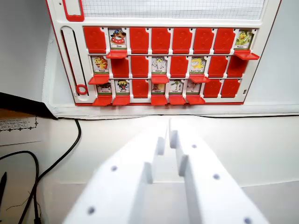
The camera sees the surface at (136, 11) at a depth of 22 centimeters.
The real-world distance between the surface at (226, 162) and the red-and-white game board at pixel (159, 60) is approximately 22 centimeters.
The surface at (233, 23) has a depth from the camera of 23 centimeters.
